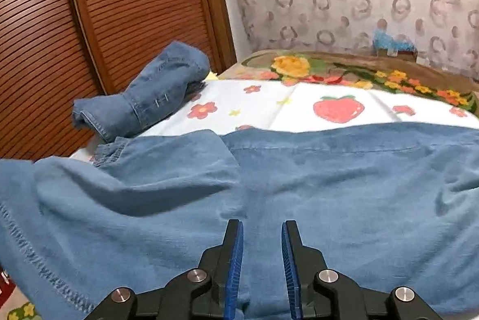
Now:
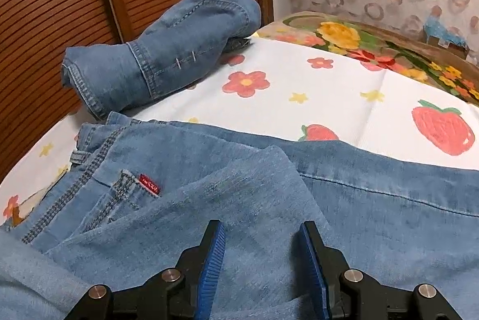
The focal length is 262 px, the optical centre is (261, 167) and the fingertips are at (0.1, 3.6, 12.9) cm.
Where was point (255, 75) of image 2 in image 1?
[207, 104]
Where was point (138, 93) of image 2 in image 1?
[133, 124]
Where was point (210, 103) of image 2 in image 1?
[180, 126]
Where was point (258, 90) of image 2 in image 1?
[209, 113]
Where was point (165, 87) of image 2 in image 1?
[150, 119]
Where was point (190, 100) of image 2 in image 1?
[166, 126]
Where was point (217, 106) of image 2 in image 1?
[184, 127]
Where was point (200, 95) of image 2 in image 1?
[173, 122]
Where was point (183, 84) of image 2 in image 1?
[161, 117]
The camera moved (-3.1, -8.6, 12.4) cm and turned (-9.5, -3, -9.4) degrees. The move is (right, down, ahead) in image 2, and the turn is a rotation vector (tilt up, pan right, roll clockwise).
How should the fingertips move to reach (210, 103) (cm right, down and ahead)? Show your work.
Match in image 1: (180, 126)
Lens distortion: small
Corrected for the turn = (180, 126) rotated by (9.5, 3, 9.4) degrees = (203, 69)
Disparity in y = 69 - 103 = -34 px
Pixels from centre = 69 - 167 = -98 px
Depth = (focal length × move down - pixels from centre × move ahead) / disparity = (262 × (-8.6) - (-98) × 12.4) / (-34) = (-2253.2 - (-1215.2)) / (-34) = -1038 / (-34) = 30.5 cm
Right of the camera ≈ -6.1 cm
Down from the camera ≈ -7.8 cm
Offset = (right, down, depth) - fingertips = (-6.1, -7.8, 30.5) - (0.1, 3.6, 12.9) = (-6.2, -11.4, 17.6) cm
Between the fingers? no
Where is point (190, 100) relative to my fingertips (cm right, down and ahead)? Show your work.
Match in image 1: (166, 126)
Lens distortion: small
Corrected for the turn = (166, 126) rotated by (9.5, 3, 9.4) degrees = (189, 67)
Disparity in y = 67 - 100 = -33 px
Pixels from centre = 67 - 167 = -100 px
Depth = (focal length × move down - pixels from centre × move ahead) / disparity = (262 × (-8.6) - (-100) × 12.4) / (-33) = (-2253.2 - (-1240)) / (-33) = -1013.2 / (-33) = 30.7 cm
Right of the camera ≈ -8.8 cm
Down from the camera ≈ -8.2 cm
Offset = (right, down, depth) - fingertips = (-8.8, -8.2, 30.7) - (0.1, 3.6, 12.9) = (-8.9, -11.8, 17.8) cm
Between the fingers? no
